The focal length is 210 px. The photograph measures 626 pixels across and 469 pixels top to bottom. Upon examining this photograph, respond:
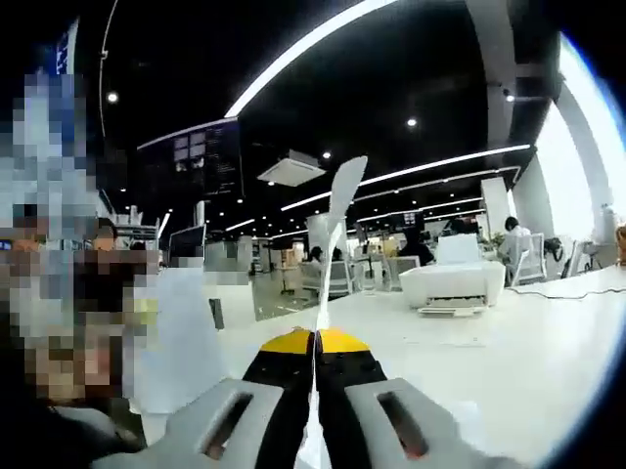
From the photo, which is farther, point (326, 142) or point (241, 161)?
point (326, 142)

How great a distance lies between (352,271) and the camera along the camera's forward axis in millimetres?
3323

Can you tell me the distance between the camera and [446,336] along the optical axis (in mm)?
408

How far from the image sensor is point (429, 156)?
345.0 centimetres

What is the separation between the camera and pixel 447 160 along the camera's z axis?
3.248 m

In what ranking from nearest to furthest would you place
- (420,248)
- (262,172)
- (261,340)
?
(261,340), (420,248), (262,172)

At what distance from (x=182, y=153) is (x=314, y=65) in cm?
184.9

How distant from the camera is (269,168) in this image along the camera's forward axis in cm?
338.9

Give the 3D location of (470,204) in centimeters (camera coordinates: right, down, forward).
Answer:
(455.7, -95.4, 461.7)

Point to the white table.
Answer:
[510, 353]

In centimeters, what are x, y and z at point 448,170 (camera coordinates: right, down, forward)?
(328.4, -163.4, 402.6)

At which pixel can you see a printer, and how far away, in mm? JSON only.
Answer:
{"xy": [456, 283], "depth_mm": 604}

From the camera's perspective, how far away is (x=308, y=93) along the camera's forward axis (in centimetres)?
208.8

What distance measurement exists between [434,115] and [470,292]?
2.918 meters

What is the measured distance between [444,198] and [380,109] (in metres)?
4.142

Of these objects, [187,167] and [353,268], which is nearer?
[187,167]

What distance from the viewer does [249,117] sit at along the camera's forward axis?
2418mm

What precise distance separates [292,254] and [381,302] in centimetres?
451.9

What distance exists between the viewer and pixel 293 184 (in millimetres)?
4104
